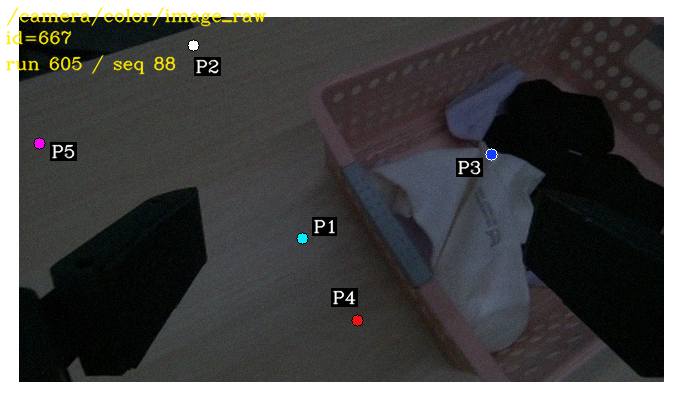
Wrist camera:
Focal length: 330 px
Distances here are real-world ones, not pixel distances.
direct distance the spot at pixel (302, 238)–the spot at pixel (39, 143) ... 0.26 m
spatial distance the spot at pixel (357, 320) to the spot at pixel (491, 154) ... 0.17 m
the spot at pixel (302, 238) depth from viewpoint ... 0.26 m
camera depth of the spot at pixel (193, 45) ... 0.35 m
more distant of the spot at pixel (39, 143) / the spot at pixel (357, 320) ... The spot at pixel (39, 143)
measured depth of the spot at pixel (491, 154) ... 0.27 m
